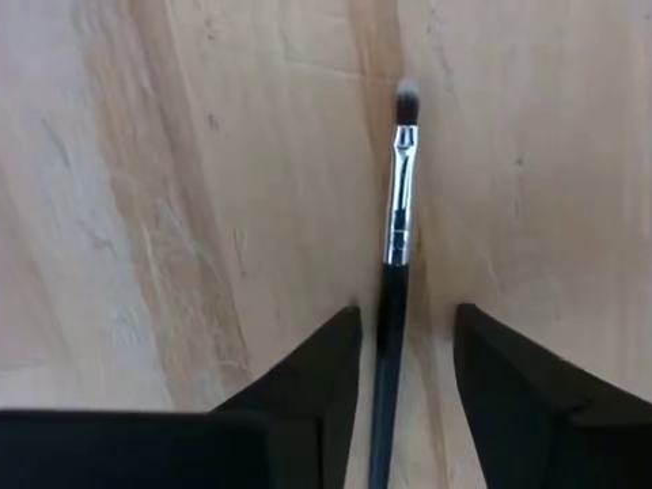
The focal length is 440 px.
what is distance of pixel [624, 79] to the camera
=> approximately 0.084 metres
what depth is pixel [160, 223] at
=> approximately 0.100 metres
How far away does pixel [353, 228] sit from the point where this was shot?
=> approximately 0.098 metres
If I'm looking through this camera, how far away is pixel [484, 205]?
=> approximately 0.095 metres
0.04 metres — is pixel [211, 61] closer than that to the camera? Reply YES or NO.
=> NO
